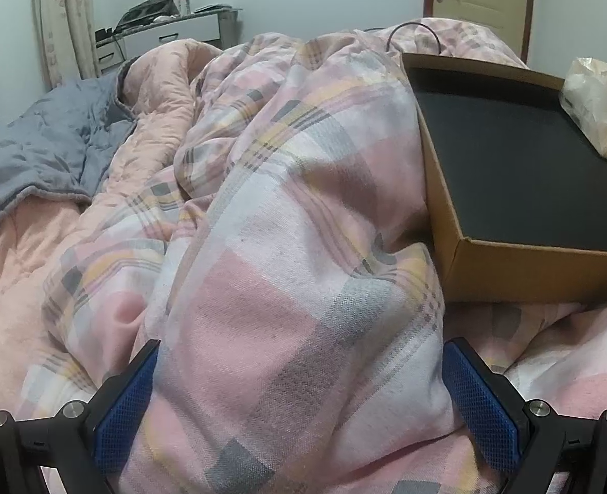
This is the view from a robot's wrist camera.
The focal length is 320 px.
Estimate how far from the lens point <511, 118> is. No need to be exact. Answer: Close to 0.20 m.
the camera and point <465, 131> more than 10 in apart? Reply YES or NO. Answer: NO
